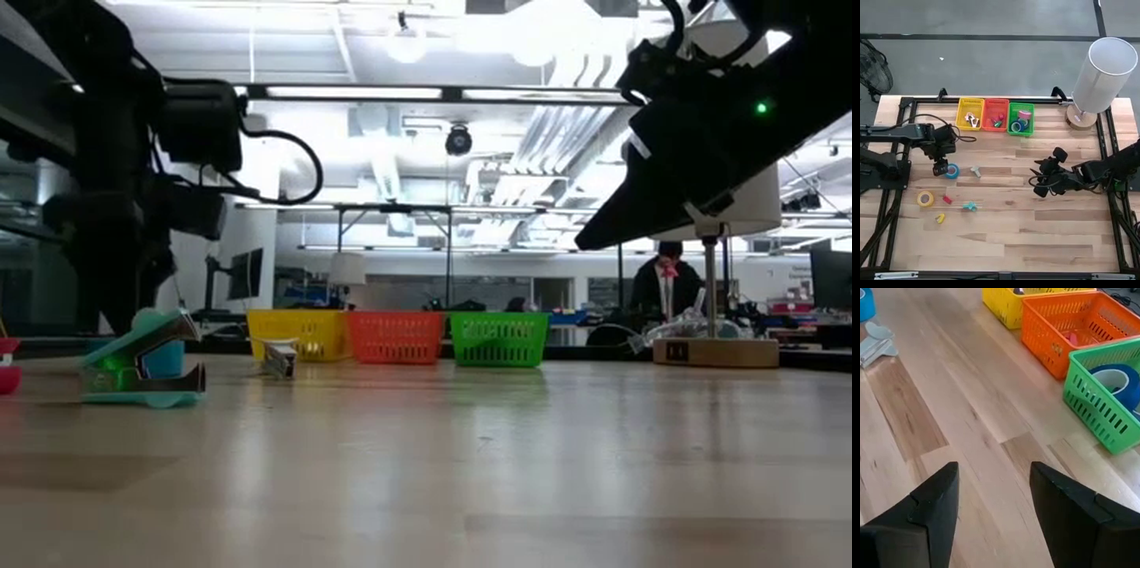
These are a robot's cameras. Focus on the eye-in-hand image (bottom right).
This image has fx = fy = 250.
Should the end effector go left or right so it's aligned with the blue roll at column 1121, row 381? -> right
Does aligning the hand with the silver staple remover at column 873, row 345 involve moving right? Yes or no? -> no
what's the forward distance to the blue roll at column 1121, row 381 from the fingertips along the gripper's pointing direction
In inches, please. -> ~6.9 in
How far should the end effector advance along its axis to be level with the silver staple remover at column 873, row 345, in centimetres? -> ~19.2 cm
